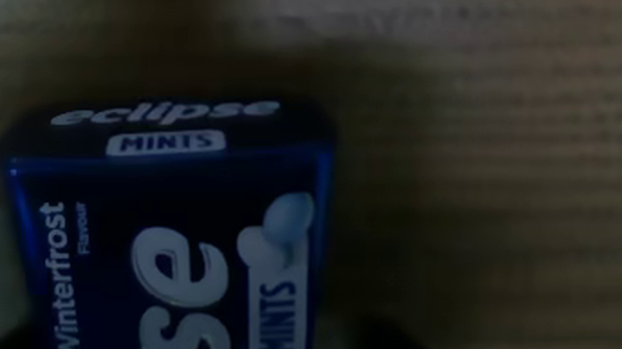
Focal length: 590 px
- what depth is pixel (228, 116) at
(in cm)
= 7.2
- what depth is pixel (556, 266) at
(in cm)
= 10.3
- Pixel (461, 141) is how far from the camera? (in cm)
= 9.2
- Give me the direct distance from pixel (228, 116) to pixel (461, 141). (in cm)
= 3.8
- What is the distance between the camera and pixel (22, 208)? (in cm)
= 6.3
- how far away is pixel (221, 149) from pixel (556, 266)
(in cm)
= 6.5
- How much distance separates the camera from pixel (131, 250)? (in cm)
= 6.6
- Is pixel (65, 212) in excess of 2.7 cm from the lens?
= yes
